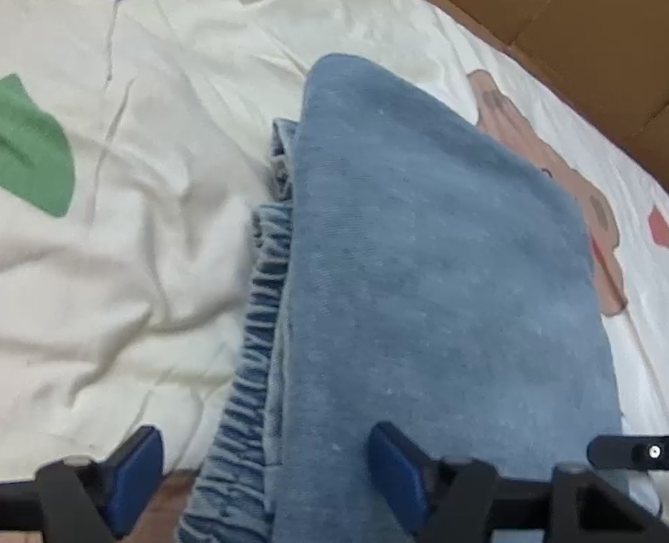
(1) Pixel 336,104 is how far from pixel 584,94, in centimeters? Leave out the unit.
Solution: 54.0
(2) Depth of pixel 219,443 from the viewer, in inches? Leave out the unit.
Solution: 7.0
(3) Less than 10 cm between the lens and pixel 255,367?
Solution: no
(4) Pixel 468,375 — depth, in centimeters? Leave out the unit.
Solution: 20.8
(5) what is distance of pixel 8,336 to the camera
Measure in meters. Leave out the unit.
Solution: 0.167
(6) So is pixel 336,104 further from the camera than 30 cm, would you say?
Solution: no
